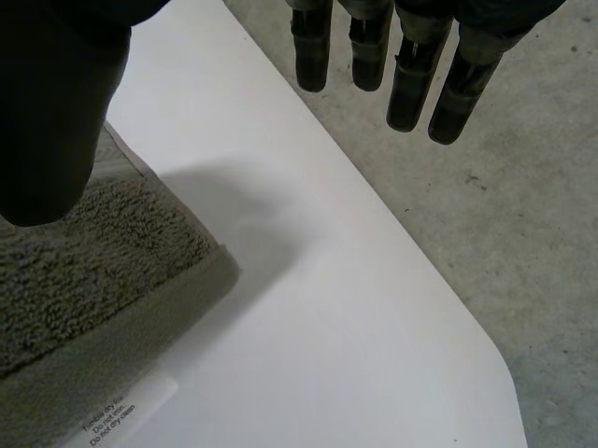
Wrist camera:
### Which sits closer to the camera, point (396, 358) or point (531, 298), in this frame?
Point (396, 358) is closest.

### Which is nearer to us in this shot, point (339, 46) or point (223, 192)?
point (223, 192)

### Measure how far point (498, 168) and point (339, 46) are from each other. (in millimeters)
~250 millimeters

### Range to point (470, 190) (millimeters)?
About 463 millimeters from the camera.

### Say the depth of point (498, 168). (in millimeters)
Its depth is about 443 millimeters.

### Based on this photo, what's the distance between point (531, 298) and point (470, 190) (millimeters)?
Looks like 162 millimeters.

